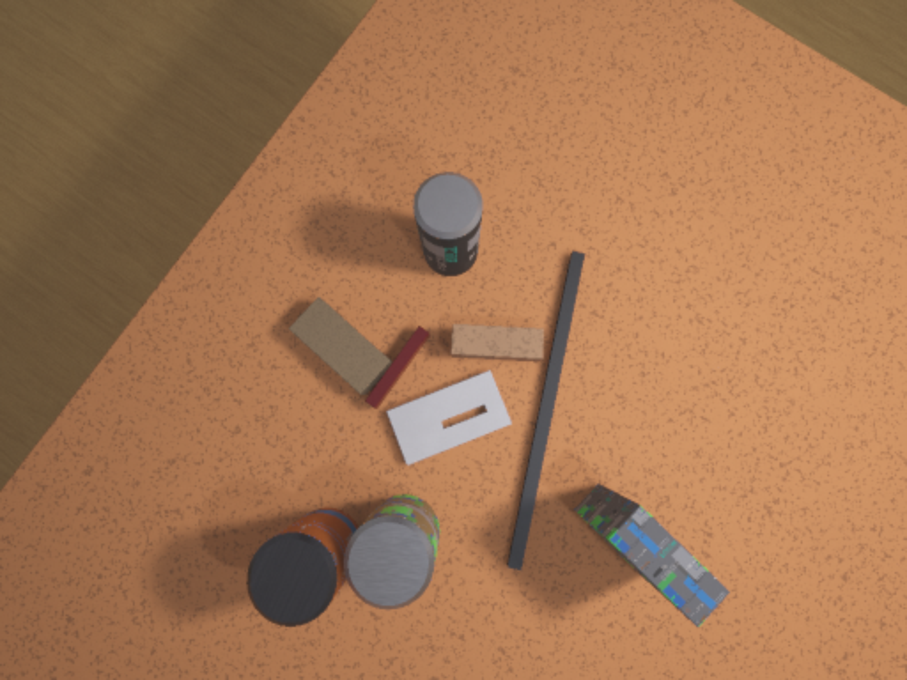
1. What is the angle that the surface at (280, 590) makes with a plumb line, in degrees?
90 deg.
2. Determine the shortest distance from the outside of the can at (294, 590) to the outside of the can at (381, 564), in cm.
0.6 centimeters.
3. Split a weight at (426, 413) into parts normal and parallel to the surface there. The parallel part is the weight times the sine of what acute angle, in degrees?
0 deg.
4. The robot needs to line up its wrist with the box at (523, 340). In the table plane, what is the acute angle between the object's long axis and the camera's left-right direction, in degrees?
3 deg.
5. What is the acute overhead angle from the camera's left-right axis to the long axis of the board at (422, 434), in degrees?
21 deg.
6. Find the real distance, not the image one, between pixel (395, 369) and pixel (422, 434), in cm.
6.5 centimeters.
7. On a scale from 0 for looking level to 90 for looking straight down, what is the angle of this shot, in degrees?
83 deg.
